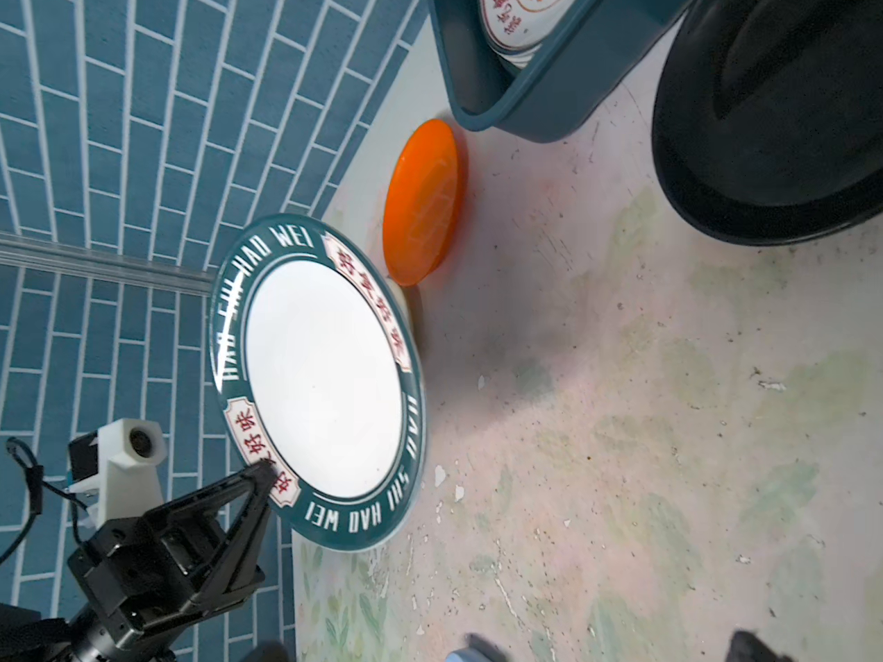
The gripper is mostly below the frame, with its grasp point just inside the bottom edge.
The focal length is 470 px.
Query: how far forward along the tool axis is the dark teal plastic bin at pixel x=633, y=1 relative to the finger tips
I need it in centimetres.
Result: 24.3 centimetres
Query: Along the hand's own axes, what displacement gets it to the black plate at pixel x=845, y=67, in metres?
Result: Right by 0.150 metres, up by 0.113 metres and forward by 0.172 metres
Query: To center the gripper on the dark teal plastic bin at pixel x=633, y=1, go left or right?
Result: Right
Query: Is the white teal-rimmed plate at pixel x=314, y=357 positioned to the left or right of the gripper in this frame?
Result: Left
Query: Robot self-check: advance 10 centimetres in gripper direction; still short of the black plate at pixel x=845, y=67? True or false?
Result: True
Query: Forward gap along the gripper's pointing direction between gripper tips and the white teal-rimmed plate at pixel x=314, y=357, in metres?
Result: 0.187 metres
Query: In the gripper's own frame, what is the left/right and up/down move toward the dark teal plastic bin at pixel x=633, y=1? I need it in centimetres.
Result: Right by 7.4 centimetres and up by 14.8 centimetres
